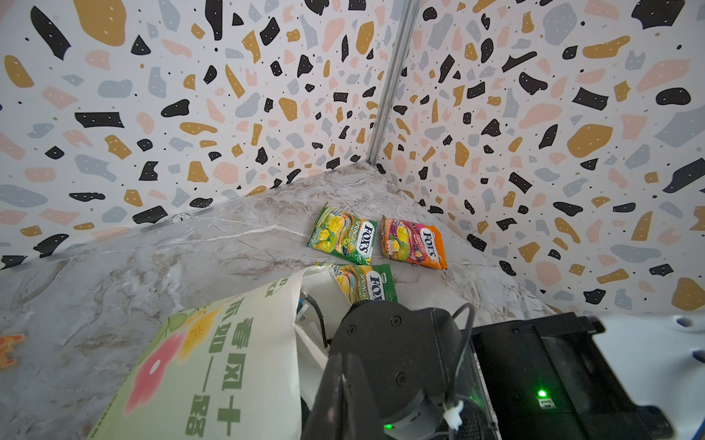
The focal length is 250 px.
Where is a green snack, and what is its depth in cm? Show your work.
Location: (343, 233)
Opposite edges: (315, 224), (373, 245)
Apparent size = √((373 − 315)² + (245 − 224)²) = 62 px
Actual size ≈ 14.0 cm
Depth = focal length × actual size / apparent size = 250 × 14.0 / 62 = 56.5 cm
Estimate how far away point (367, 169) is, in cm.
84.1
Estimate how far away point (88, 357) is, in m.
0.349
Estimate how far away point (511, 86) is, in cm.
56.0
